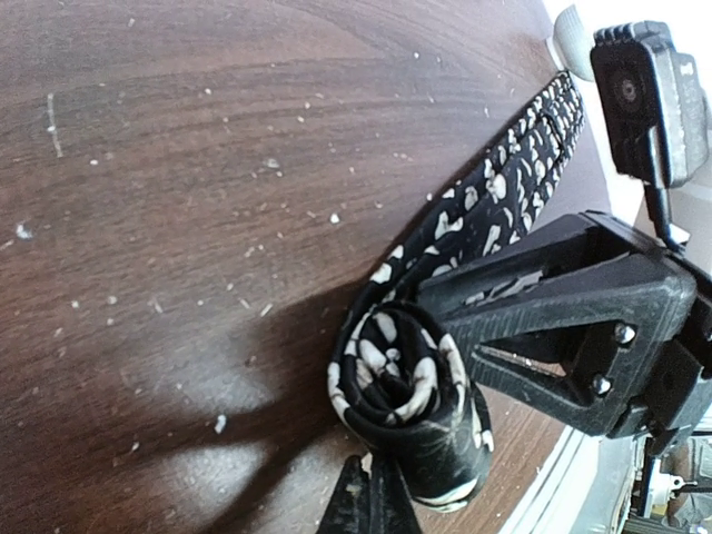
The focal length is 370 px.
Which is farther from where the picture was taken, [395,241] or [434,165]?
[434,165]

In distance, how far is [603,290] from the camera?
0.095m

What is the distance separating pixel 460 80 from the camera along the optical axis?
0.193 metres

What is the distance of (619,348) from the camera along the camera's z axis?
9.9 centimetres

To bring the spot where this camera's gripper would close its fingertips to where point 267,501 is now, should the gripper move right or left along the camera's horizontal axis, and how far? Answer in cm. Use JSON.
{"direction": "left", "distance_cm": 3.0}

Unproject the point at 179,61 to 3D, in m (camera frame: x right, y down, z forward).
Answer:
(-0.054, -0.063, 0.087)

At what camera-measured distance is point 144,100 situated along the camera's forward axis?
8.0 cm

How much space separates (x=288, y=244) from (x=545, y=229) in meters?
0.099

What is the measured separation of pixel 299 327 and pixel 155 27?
0.102 meters

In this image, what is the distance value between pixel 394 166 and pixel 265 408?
101 mm

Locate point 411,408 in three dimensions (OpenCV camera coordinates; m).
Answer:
(0.010, 0.031, 0.084)

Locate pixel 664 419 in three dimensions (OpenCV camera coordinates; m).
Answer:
(0.101, 0.048, 0.093)

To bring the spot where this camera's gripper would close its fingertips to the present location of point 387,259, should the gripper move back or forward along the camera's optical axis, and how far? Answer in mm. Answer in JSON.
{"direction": "forward", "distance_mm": 41}

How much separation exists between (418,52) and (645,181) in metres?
0.128

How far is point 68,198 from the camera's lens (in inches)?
2.65

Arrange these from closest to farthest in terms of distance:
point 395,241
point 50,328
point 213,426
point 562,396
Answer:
point 50,328
point 213,426
point 562,396
point 395,241

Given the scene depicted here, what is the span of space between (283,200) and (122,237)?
0.048m

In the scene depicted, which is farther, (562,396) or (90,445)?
(562,396)

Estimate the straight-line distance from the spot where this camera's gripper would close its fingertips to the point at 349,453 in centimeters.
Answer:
2.5

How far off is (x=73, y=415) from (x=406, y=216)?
5.12 inches

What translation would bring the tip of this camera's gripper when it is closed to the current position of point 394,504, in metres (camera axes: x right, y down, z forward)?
(0.005, -0.005, -0.026)

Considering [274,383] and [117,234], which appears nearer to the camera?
[117,234]

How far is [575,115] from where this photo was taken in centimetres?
36.2

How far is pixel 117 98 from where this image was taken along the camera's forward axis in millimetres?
75

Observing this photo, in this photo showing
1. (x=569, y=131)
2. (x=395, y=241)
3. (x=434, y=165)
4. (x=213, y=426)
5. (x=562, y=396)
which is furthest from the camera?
(x=569, y=131)

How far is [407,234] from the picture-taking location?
14.6 centimetres

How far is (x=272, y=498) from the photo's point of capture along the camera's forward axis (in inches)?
3.75
